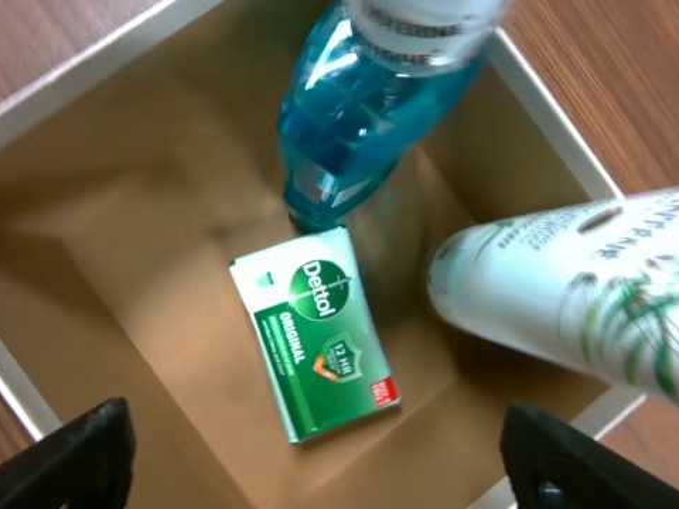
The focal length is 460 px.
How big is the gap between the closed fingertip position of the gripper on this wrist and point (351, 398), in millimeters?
116

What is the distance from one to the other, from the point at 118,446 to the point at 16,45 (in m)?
0.228

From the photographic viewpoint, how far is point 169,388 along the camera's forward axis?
223 millimetres

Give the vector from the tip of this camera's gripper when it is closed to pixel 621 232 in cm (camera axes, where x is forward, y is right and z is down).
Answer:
(1.0, 6.7, -4.0)

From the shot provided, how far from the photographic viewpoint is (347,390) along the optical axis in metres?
0.206

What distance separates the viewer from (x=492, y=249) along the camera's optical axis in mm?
148

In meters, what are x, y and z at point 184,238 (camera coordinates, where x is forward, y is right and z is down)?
(0.226, -0.077, -0.008)

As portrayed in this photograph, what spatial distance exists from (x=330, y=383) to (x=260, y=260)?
0.063 metres

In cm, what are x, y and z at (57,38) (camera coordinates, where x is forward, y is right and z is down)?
(22.4, -14.1, -10.8)

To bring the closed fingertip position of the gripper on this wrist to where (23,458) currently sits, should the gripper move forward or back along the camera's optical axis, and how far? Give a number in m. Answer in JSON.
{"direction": "back", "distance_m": 0.030}

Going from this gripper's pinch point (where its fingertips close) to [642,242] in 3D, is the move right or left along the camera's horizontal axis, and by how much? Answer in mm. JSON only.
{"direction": "right", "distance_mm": 67}

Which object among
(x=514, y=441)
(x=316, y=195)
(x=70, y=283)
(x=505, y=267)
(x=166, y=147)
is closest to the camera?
(x=514, y=441)

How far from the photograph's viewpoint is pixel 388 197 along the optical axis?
239mm

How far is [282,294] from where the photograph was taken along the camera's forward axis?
0.205 m

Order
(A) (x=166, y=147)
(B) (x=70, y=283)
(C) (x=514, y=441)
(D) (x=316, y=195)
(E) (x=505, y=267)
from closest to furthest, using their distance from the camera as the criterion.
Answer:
(C) (x=514, y=441), (E) (x=505, y=267), (D) (x=316, y=195), (B) (x=70, y=283), (A) (x=166, y=147)

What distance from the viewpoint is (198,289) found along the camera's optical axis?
0.226 metres

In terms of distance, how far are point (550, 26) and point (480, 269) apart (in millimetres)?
186

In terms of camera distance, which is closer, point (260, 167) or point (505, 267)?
point (505, 267)

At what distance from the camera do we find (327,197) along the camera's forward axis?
6.76 inches

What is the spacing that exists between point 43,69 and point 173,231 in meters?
0.103

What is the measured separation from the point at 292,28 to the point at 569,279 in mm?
154

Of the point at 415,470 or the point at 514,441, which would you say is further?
the point at 415,470

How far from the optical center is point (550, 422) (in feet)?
0.267

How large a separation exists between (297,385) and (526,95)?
0.146 metres

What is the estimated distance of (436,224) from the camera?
9.50 inches

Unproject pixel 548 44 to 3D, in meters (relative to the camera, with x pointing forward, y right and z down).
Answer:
(0.256, 0.116, -0.117)
